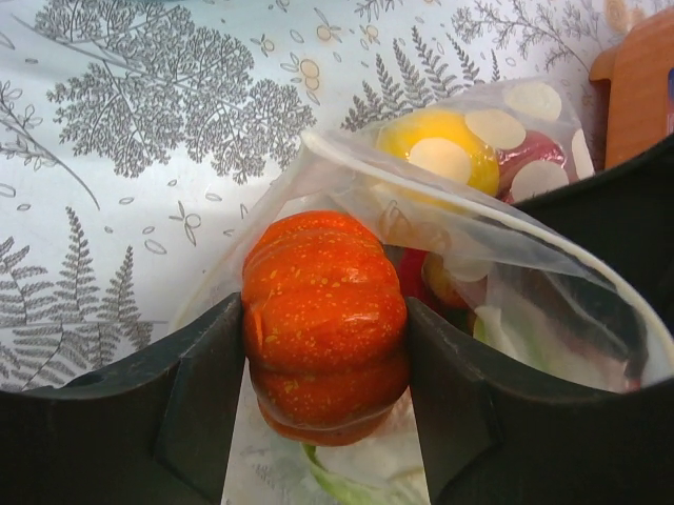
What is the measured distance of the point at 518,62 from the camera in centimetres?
30.6

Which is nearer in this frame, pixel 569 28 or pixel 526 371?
pixel 526 371

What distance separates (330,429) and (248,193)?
0.408ft

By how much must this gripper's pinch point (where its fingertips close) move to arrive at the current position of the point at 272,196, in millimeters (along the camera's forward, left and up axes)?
(59, 27, 48)

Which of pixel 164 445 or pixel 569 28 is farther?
pixel 569 28

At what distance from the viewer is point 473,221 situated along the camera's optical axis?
6.32 inches

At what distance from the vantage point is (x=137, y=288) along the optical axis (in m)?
0.18

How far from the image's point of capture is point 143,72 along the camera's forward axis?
18.4 centimetres

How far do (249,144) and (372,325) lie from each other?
0.13 meters

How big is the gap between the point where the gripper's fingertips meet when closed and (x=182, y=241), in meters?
0.08

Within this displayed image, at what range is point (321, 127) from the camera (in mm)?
226

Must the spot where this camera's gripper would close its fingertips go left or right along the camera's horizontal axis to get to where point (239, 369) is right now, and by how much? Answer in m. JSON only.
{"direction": "left", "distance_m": 0.027}

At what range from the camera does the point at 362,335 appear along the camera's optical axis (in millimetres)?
118

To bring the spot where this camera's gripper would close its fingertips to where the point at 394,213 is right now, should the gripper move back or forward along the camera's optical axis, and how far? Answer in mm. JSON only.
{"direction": "forward", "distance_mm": 24}

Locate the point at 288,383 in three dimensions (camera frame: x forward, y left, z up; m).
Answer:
(0.119, 0.012, -0.037)

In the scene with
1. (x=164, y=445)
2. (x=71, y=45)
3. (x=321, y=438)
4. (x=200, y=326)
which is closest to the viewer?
(x=164, y=445)

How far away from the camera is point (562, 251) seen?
14.2cm

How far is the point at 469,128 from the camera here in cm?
18.4

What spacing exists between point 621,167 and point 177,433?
0.474ft

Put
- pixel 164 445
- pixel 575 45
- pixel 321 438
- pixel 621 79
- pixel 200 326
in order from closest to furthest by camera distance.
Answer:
pixel 164 445 → pixel 200 326 → pixel 321 438 → pixel 621 79 → pixel 575 45

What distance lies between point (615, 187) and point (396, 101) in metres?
0.15

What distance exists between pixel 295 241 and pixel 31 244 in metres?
0.11

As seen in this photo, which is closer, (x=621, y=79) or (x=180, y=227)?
(x=180, y=227)

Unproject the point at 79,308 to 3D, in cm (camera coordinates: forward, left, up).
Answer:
(17.1, 10.4, -2.2)

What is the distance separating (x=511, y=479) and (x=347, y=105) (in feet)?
0.69

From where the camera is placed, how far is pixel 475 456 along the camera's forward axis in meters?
0.07

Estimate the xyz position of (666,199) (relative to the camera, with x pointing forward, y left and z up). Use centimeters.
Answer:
(12.5, -10.3, 1.7)
